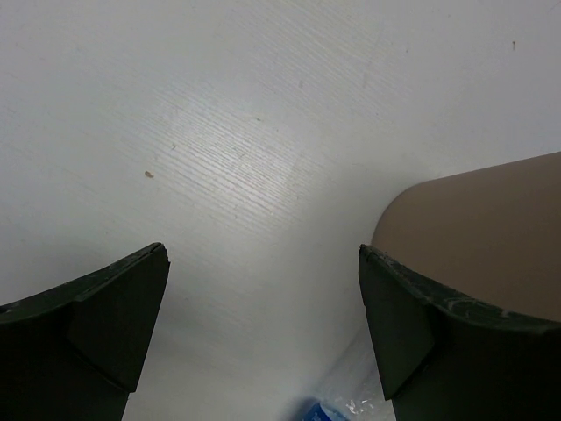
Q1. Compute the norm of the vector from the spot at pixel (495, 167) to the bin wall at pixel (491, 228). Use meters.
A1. 0.08 meters.

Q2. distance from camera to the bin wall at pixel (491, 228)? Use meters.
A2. 0.20 meters.

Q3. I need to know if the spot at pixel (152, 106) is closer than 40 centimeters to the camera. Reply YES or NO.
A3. YES.

